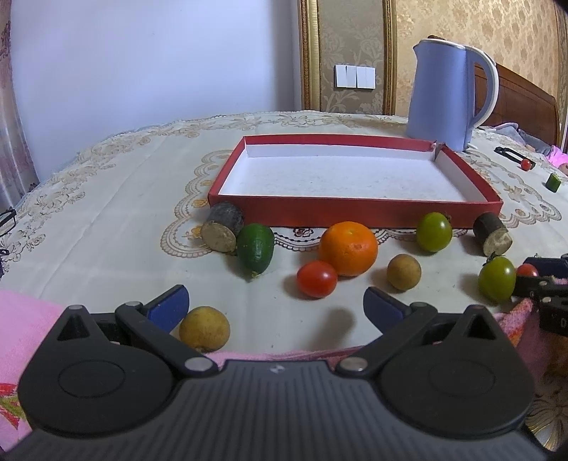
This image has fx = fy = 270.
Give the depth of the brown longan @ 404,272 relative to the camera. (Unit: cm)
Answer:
roughly 16.5 centimetres
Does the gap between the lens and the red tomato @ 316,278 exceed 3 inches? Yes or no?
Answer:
yes
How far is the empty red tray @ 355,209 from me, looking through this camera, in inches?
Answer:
roughly 8.7 inches
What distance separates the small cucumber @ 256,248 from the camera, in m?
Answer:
roughly 0.187 metres
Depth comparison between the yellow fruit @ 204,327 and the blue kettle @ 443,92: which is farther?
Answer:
the blue kettle
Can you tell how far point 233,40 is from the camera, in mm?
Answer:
roughly 774 millimetres
